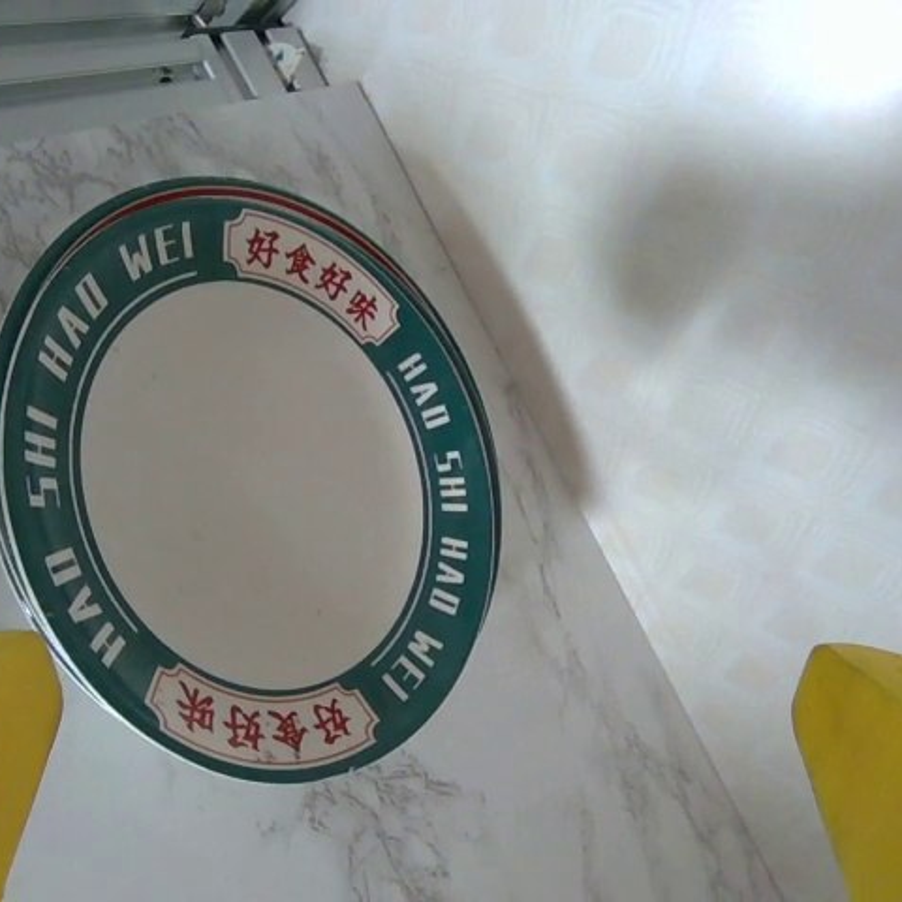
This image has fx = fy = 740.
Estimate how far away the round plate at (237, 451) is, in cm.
22.6
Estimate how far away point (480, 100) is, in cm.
33.9
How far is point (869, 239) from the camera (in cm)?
27.9
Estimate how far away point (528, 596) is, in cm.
36.5
